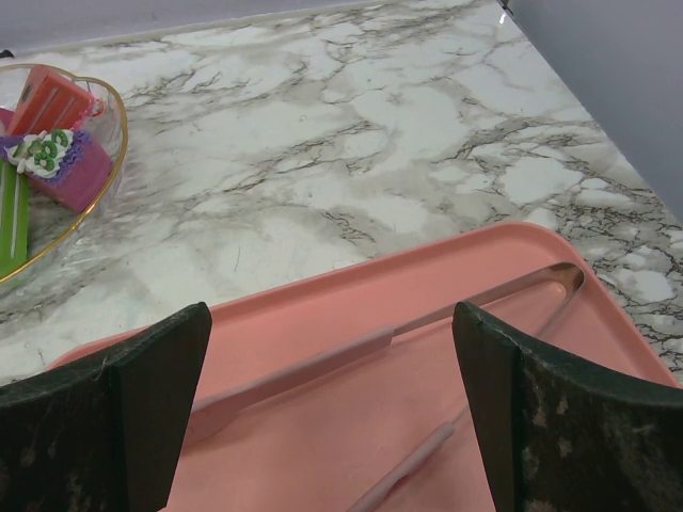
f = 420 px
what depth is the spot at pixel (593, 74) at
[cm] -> 35.2 cm
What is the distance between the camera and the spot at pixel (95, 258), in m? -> 0.269 m
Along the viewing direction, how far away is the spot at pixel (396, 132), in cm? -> 32.3 cm
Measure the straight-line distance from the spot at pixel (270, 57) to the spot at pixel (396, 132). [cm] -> 15.9 cm
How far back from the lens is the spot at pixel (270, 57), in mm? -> 392 mm
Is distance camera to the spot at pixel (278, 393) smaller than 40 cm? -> Yes
